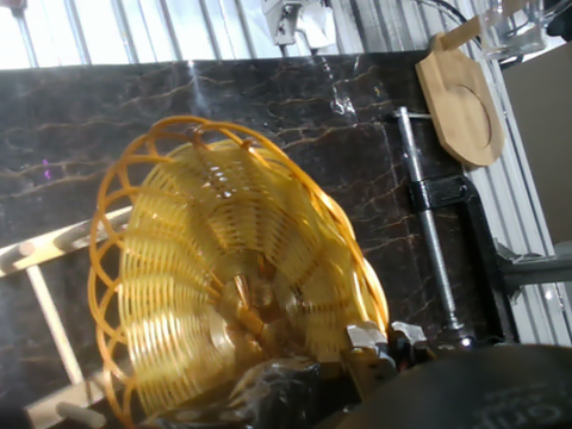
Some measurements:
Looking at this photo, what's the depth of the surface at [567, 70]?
In camera coordinates, the surface at [567, 70] has a depth of 1.915 m.
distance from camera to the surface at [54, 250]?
The surface at [54, 250] is at a depth of 0.422 m.
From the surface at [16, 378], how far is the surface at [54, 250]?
The distance separating the surface at [16, 378] and the surface at [54, 250] is roughly 0.097 m.
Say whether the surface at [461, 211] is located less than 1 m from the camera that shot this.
yes
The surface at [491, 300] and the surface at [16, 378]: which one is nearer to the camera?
Of the surface at [491, 300] and the surface at [16, 378], nearest the camera position is the surface at [16, 378].
